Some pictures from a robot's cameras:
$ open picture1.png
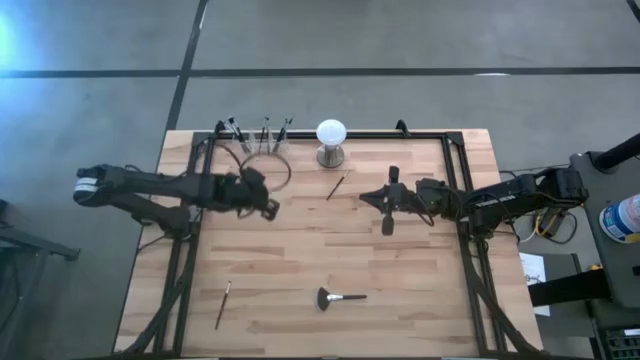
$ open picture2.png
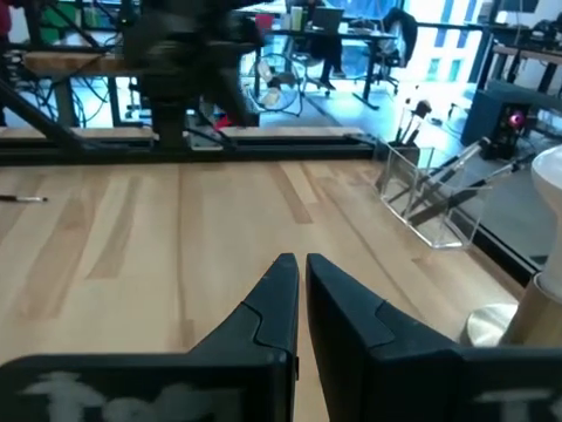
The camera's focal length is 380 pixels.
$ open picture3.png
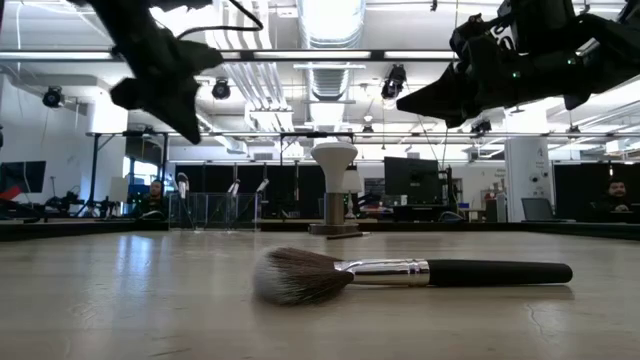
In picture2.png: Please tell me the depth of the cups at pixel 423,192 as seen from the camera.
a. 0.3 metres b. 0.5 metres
b. 0.5 metres
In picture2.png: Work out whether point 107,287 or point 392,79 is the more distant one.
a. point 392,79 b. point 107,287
a. point 392,79
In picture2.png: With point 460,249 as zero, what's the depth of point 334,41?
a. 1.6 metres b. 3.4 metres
b. 3.4 metres
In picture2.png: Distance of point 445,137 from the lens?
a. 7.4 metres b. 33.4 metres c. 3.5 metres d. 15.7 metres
c. 3.5 metres
